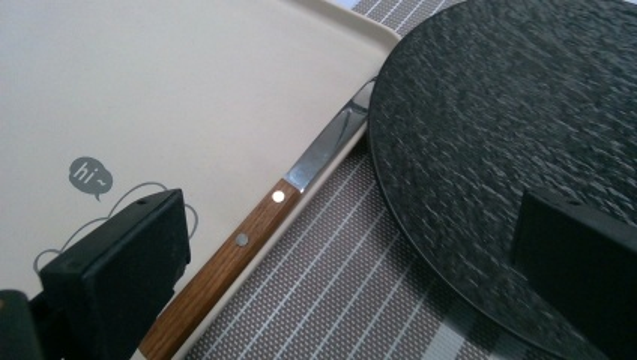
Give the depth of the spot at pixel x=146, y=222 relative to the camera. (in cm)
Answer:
About 7.2 cm.
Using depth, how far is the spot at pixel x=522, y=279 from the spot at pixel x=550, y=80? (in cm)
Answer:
They're about 12.1 cm apart.
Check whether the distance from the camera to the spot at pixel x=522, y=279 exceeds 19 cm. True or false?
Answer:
false
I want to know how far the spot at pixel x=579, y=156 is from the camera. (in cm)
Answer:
Roughly 16.9 cm.
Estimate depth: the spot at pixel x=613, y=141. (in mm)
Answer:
Depth: 171 mm.
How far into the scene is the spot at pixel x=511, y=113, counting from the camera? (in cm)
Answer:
Close to 18.0 cm.
